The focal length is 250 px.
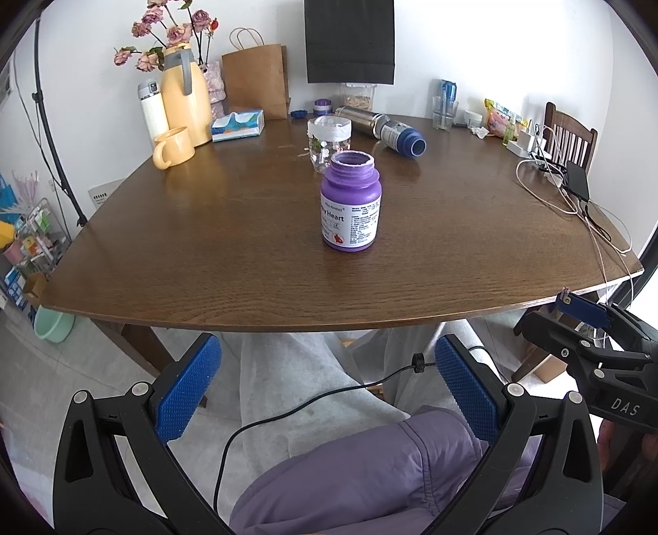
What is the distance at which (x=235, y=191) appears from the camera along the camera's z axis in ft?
1.22

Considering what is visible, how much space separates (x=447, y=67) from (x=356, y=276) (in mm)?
839

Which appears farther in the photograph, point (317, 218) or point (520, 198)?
point (520, 198)

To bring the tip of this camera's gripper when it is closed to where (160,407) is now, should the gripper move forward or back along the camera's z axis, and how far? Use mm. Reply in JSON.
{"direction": "back", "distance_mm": 76}

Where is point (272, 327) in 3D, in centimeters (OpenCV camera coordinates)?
(-4.7, 5.6, 21.3)

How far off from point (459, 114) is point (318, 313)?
89.6 cm

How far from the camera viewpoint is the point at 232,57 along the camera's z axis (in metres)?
0.52

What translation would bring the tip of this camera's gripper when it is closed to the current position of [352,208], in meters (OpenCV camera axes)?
(0.024, -0.087, 0.106)

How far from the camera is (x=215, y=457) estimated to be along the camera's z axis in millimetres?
678

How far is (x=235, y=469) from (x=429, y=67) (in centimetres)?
154.0

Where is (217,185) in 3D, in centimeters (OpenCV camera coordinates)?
(-18.5, -13.1, 38.9)

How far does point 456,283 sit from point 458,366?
0.18 m

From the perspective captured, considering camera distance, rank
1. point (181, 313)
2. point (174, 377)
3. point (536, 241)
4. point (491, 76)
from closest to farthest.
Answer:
point (174, 377)
point (181, 313)
point (536, 241)
point (491, 76)

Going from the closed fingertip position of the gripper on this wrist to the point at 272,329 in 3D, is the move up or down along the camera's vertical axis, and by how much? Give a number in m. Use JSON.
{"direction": "down", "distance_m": 0.023}

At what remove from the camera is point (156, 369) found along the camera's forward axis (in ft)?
1.32

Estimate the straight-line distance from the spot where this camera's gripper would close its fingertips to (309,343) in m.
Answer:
0.24

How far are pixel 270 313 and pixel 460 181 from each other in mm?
390

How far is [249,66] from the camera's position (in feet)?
1.79

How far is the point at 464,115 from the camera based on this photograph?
688 millimetres

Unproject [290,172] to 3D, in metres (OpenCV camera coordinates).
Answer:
(-0.062, -0.153, 0.407)

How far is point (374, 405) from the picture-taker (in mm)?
280

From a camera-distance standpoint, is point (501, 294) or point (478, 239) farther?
point (478, 239)

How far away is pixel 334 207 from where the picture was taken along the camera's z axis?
0.24m

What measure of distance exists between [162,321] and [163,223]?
182mm

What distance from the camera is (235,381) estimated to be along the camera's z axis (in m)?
0.89

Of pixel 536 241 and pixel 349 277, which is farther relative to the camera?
pixel 536 241

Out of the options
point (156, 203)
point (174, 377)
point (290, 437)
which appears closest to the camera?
point (174, 377)
